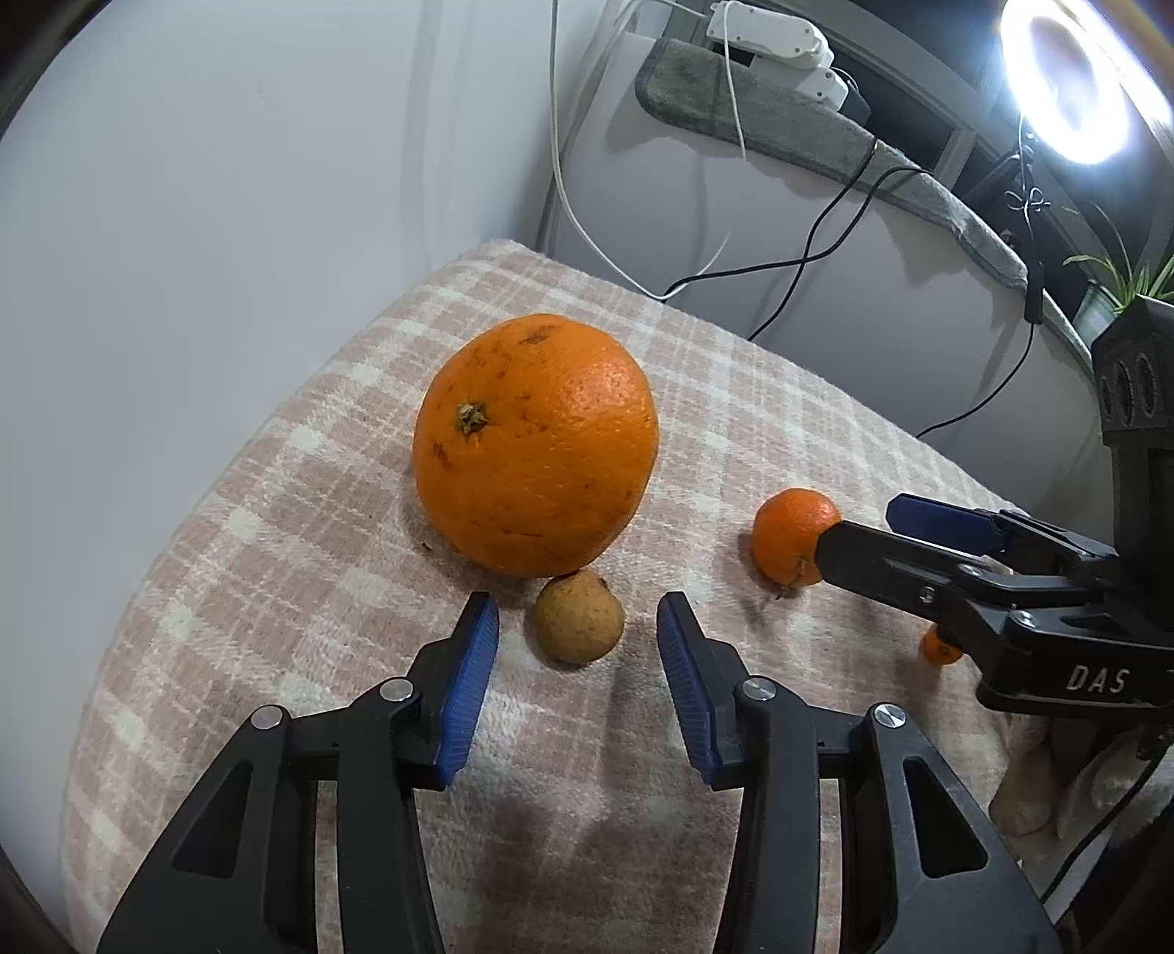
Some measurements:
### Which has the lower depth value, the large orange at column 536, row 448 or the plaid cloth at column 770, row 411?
The large orange.

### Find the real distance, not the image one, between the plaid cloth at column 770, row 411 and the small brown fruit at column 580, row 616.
Approximately 17.8 cm.

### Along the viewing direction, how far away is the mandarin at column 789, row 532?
Approximately 14.6 cm.

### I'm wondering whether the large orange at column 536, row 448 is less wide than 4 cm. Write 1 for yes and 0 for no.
0

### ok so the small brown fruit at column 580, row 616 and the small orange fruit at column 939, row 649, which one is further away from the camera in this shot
The small orange fruit.

